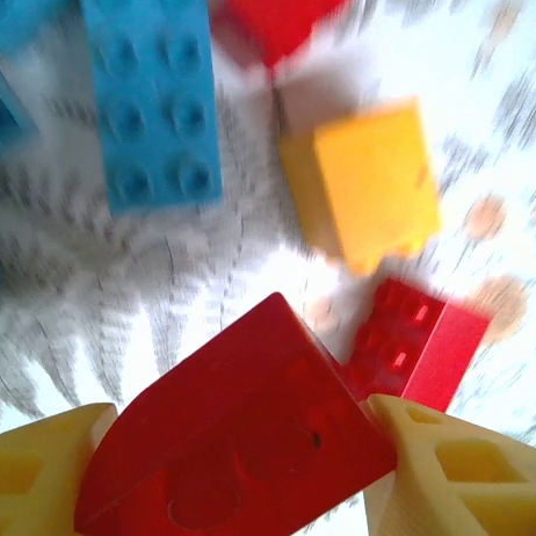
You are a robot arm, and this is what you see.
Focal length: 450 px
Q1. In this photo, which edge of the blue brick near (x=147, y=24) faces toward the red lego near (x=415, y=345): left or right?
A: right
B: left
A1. A: right

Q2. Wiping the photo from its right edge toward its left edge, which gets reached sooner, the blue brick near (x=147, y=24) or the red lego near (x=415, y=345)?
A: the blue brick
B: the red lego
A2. B: the red lego

